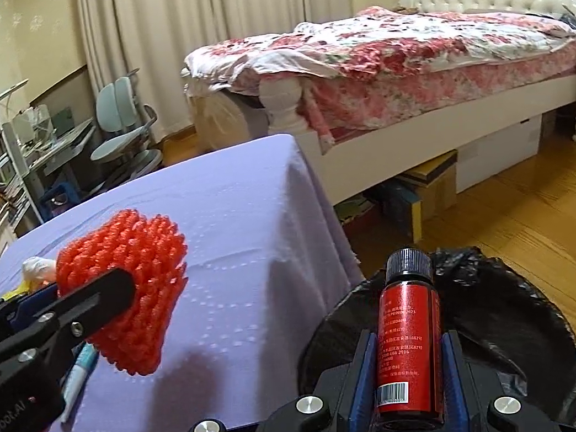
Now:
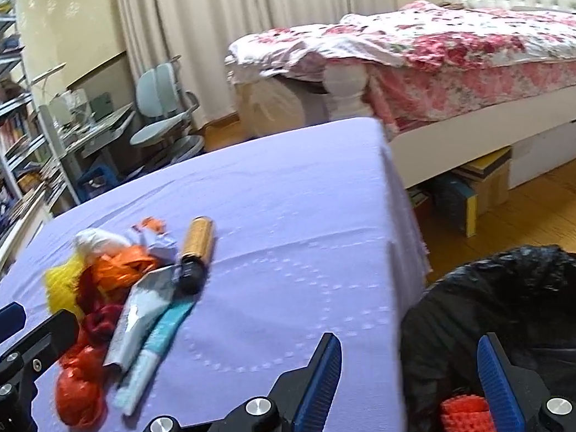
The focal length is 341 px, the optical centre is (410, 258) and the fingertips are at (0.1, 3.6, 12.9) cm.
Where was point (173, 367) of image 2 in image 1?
[97, 380]
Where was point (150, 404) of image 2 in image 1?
[81, 412]
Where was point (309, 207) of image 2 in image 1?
[214, 229]
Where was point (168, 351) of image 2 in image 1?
[94, 366]
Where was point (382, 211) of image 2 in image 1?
[274, 231]
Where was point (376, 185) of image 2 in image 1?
[273, 205]
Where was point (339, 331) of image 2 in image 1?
[215, 347]
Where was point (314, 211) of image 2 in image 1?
[217, 233]
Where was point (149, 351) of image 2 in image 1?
[79, 366]
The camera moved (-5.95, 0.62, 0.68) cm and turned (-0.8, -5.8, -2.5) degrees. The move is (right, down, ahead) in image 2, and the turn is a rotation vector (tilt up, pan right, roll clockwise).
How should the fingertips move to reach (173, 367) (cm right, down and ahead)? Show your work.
Match in image 1: (97, 380)
Lens distortion: too large to triangulate
Depth by eye ≈ 16.3 cm
Right of the camera ≈ -14.5 cm
Down from the camera ≈ 6.7 cm
From the fingertips = (right, down, depth) − fingertips = (-14.5, 6.7, 16.3) − (0.1, 3.6, 12.9) = (-14.6, 3.1, 3.4) cm
Between the fingers? no
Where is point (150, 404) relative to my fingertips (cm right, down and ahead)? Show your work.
Match in image 1: (81, 412)
Lens distortion: too large to triangulate
Depth by eye ≈ 14.4 cm
Right of the camera ≈ -15.4 cm
Down from the camera ≈ 8.7 cm
From the fingertips = (right, down, depth) − fingertips = (-15.4, 8.7, 14.4) − (0.1, 3.6, 12.9) = (-15.5, 5.1, 1.5) cm
Between the fingers? no
